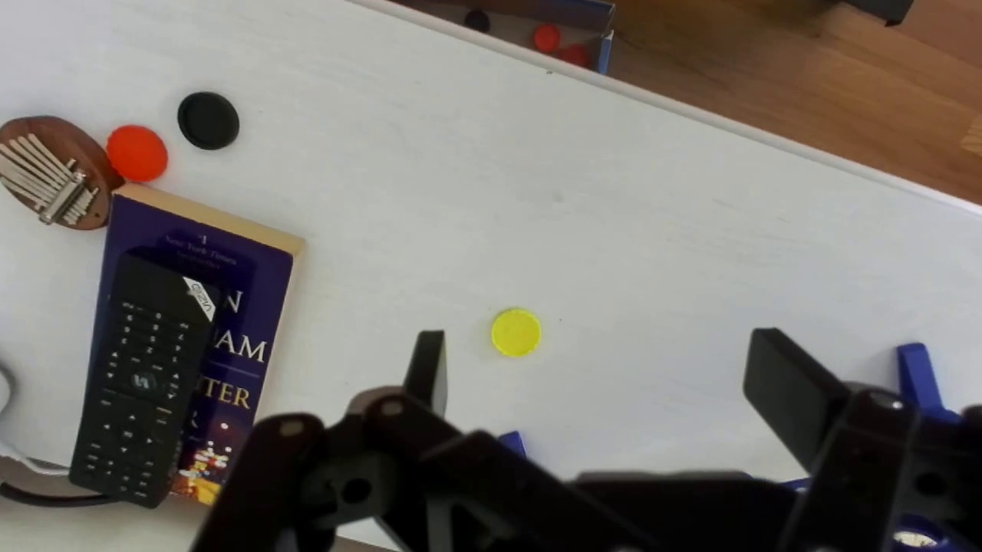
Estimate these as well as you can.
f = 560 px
If I want to set a napkin beside the thumb piano on the side facing the book, which side of the thumb piano is that in the image, right or left?
Answer: right
Which way should I push the thumb piano to get it closer to the book: left or right, from the camera's view?
Answer: right
If this camera image were flipped horizontally twice, which side of the black remote would the yellow disc at (515, 332) be on: right or left?
Answer: right
To get the black remote more centred, should the arm rotate the camera a bit left?
Answer: yes
Going sideways from the right border of the picture to the black disc at (208, 120), would the path cross the yellow disc at (515, 332)'s horizontal position?
Answer: yes
Where should a robot be, left or right of the red disc at (136, 152), to push it away from the side edge of the picture it's nearest?
Answer: left
